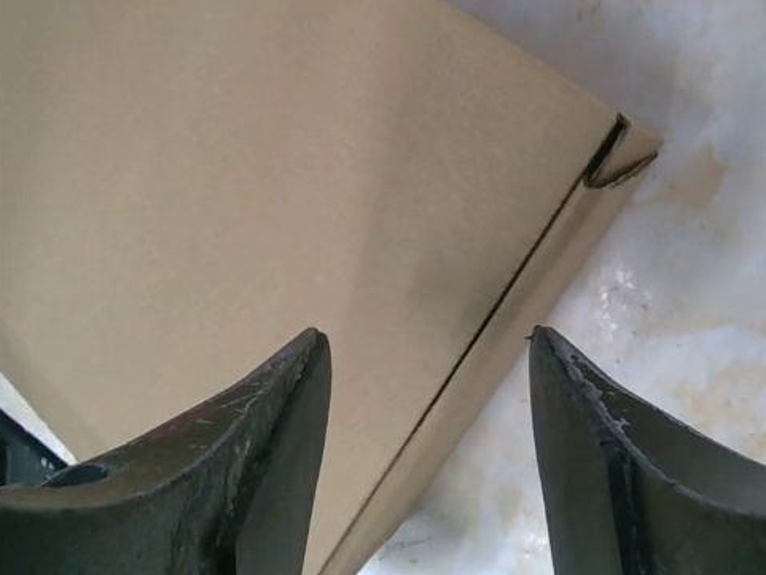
How far is the cardboard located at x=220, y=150 in front of your fingers, counting only the gripper's forward direction?
6.5 cm

Which way, and how far, should the hand shift sideways to be centered on the cardboard?
Left: 6.0 cm

